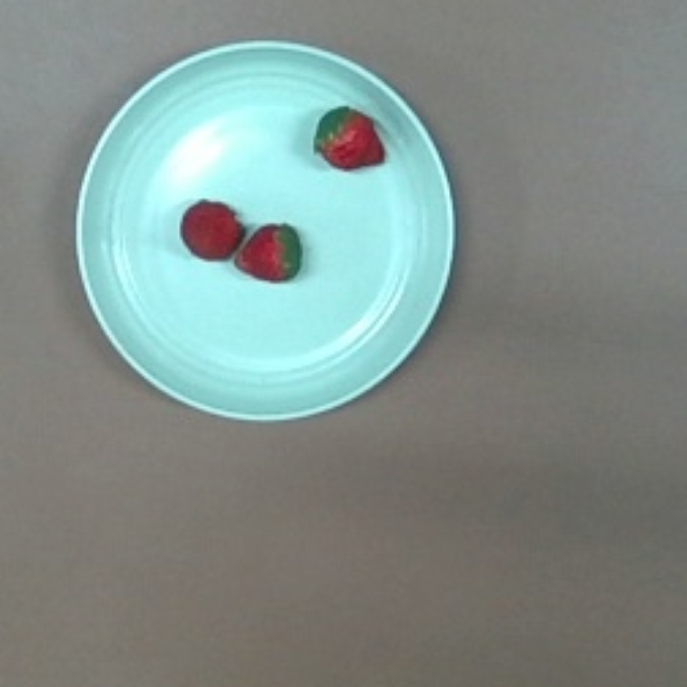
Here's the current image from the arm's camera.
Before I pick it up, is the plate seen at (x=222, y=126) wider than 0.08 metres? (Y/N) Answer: Y
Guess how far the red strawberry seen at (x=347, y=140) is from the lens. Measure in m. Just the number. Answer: 0.539
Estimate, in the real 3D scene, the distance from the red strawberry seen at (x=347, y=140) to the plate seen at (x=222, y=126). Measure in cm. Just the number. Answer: 7.1
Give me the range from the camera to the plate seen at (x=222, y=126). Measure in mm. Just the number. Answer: 565
